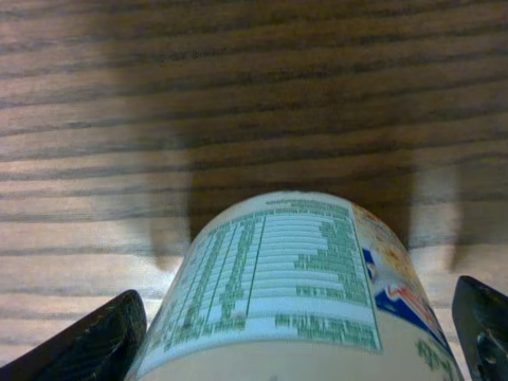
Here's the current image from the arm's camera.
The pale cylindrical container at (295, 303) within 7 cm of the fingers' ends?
yes
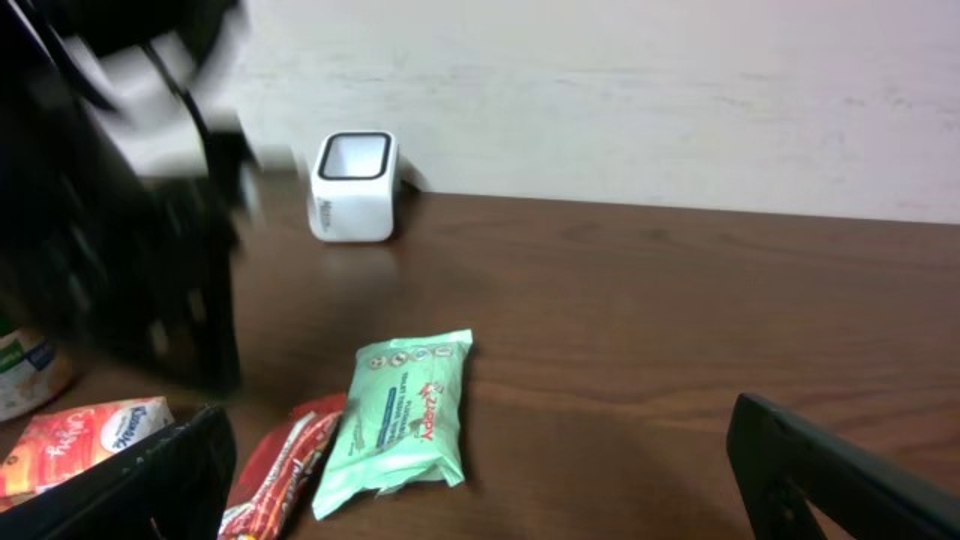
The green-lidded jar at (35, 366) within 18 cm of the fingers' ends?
no
